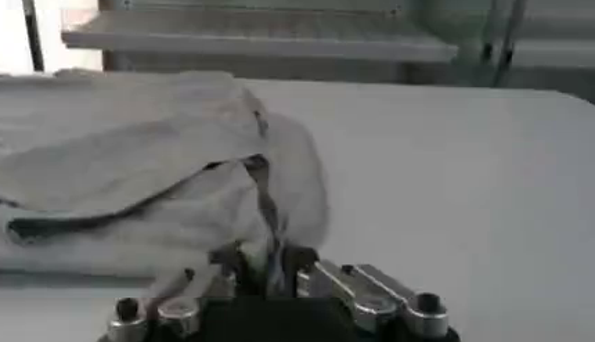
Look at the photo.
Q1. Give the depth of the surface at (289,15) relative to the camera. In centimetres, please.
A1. 126.1 centimetres

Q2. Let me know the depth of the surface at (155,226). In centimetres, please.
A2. 23.8 centimetres

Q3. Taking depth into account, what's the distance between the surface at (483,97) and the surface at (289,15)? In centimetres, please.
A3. 85.6 centimetres

